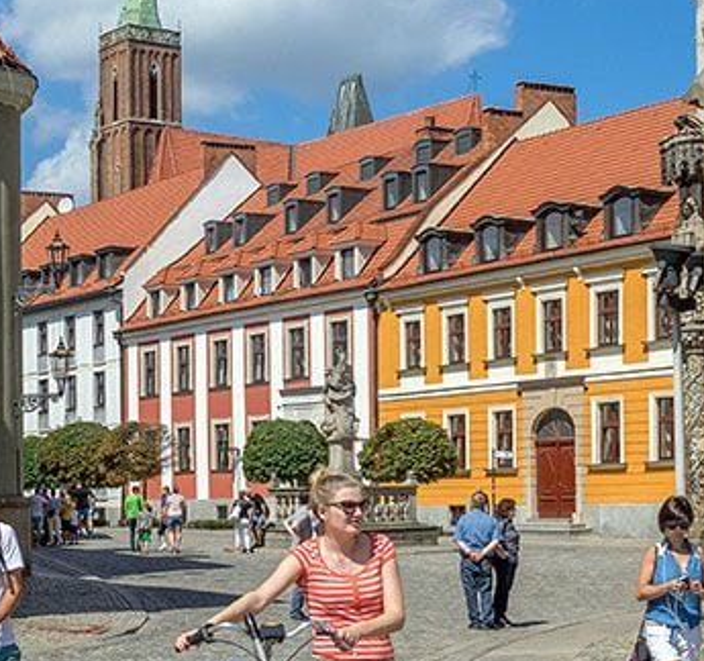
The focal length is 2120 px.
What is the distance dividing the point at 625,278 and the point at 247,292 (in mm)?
21241

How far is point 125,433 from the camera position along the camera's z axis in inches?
2949

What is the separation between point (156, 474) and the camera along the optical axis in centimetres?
7801

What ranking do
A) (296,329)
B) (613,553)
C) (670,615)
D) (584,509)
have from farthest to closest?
(296,329)
(584,509)
(613,553)
(670,615)

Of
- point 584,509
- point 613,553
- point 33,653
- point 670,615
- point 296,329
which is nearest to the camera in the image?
point 670,615

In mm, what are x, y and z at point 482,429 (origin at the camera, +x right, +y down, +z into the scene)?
(3846, 2915, 63617)

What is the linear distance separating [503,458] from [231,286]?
1844 cm

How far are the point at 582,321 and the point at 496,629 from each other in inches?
1452

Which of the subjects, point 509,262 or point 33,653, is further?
point 509,262

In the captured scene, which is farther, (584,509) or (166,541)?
(584,509)

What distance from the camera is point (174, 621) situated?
2340 cm

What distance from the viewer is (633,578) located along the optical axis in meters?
35.3

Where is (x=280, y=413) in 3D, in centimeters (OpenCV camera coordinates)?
(-245, 282, 7289)

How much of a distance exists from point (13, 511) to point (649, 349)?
3055cm

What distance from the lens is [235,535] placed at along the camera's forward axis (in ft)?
170

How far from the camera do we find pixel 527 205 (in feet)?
213

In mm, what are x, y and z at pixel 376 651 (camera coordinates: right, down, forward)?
(89, 1207, 8098)

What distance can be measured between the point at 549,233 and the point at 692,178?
139 ft

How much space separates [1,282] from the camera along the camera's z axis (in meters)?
27.8

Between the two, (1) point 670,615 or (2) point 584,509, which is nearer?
(1) point 670,615

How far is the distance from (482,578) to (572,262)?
37.4m

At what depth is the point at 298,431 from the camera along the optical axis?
62855 millimetres

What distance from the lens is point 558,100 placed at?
242 ft
